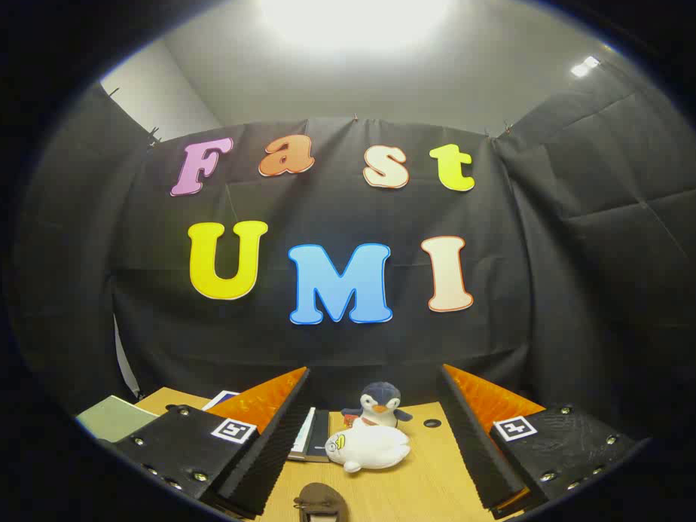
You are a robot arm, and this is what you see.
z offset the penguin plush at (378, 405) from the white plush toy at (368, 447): 4.1 inches.
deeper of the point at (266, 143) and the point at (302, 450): The point at (266, 143).
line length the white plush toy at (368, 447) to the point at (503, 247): 33.4 inches.
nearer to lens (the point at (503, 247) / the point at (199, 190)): The point at (503, 247).
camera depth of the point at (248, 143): 37.9 inches.
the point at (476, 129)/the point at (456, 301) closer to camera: The point at (456, 301).
